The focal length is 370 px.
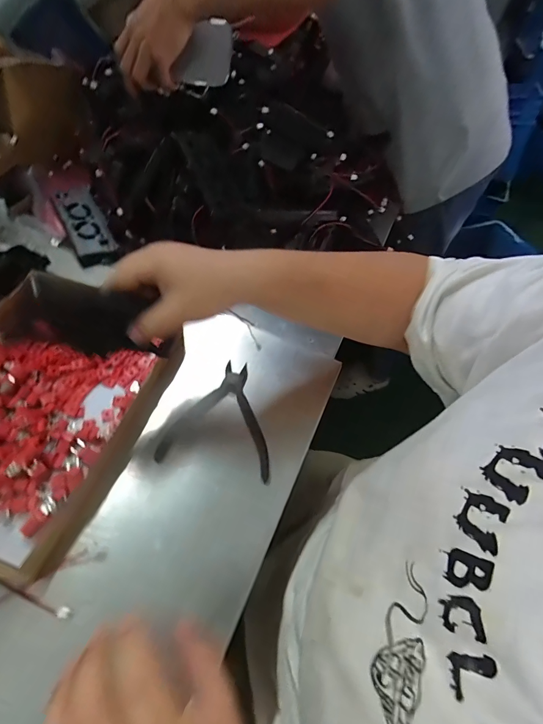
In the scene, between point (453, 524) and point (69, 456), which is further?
point (69, 456)

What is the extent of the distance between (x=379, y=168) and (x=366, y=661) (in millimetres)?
692

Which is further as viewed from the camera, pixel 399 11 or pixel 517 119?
pixel 517 119

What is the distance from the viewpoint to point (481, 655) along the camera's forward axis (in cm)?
19.9

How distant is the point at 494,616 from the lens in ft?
0.649

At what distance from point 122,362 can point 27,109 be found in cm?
48.2

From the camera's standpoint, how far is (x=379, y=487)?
1.156ft

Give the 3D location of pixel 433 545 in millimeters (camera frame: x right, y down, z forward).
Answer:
(111, 127, 258)

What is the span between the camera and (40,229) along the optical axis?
57.1 centimetres

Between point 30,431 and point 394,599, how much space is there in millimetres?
374

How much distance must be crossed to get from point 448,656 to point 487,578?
5.1 centimetres

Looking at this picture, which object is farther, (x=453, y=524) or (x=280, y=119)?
(x=280, y=119)

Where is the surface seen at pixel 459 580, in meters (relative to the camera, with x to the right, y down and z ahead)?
(0.113, 0.132, 0.227)

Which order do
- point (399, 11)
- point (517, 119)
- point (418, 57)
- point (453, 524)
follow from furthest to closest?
1. point (517, 119)
2. point (418, 57)
3. point (399, 11)
4. point (453, 524)

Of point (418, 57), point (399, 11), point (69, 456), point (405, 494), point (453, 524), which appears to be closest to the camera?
point (453, 524)

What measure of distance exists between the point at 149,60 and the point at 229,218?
0.887 ft

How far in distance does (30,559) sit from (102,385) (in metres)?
0.181

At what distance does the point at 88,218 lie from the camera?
0.579 m

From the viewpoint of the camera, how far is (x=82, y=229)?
1.842 ft

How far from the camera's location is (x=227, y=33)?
51.9 cm

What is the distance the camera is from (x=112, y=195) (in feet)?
1.849

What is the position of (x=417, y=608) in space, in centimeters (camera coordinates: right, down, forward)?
(9.9, 16.7, 25.3)

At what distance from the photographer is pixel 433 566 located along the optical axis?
0.249 meters
